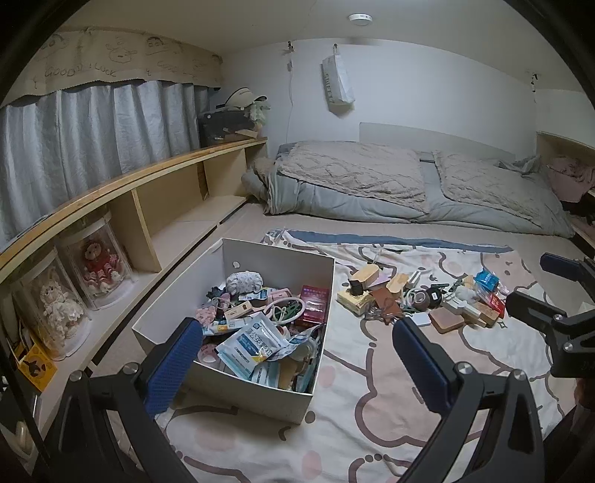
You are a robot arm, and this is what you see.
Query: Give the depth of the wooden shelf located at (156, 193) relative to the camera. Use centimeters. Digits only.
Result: 79.0
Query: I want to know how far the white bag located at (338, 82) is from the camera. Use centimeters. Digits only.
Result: 92.9
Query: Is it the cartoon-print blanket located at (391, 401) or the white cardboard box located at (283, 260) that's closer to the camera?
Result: cartoon-print blanket
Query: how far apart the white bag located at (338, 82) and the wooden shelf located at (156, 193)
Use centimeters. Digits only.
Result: 103.5
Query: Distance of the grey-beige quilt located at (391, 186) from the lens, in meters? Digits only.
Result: 0.907
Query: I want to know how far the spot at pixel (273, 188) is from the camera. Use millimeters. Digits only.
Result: 928
